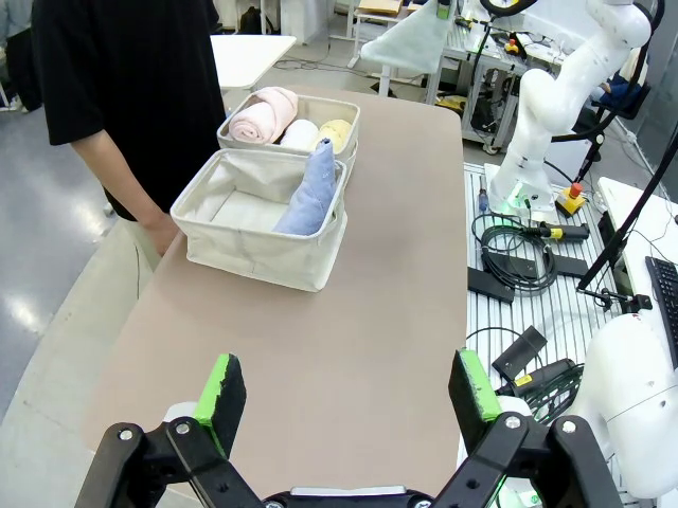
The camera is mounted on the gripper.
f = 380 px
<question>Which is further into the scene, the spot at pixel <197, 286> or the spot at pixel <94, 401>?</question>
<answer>The spot at pixel <197, 286></answer>
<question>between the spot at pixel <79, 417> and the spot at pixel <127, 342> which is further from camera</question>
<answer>The spot at pixel <79, 417></answer>
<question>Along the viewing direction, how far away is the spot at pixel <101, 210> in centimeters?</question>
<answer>Approx. 202.3 cm</answer>
